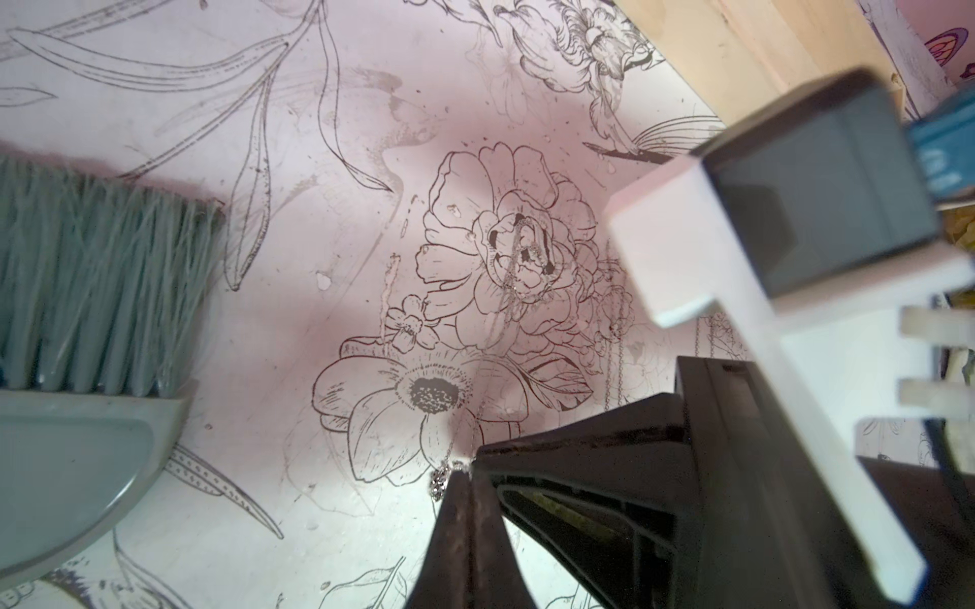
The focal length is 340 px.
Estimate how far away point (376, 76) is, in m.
0.153
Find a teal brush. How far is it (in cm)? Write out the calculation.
Location: (106, 248)
Edge pixels: (111, 180), (111, 527)
Size in pixels = 527 - 180 = 347 px
True size ≈ 10.0 cm
Depth = focal length * true size / size in pixels = 340 * 10.0 / 347 = 9.8 cm
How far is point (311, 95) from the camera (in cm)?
14.1
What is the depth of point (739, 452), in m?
0.095
